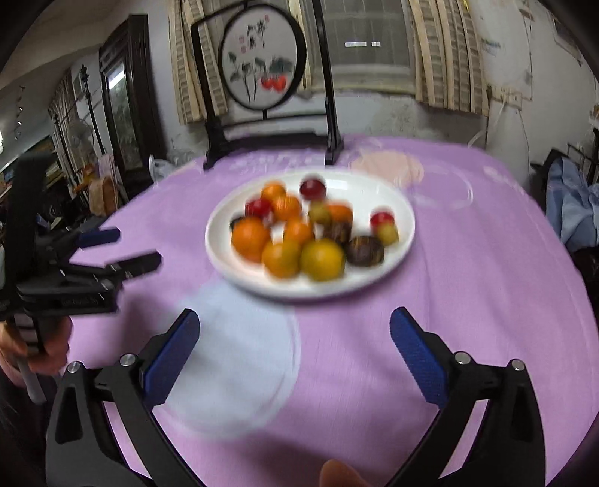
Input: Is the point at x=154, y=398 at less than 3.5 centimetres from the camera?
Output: nope
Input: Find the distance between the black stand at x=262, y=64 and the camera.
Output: Estimated at 39.9 centimetres.
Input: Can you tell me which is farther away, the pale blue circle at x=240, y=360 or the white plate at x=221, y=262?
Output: The white plate is the more distant one.
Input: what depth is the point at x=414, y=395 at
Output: That's 12.3 centimetres.
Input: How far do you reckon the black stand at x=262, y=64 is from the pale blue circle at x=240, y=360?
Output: My estimate is 55.4 centimetres.
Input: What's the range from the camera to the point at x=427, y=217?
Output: I'd estimate 27.3 centimetres.
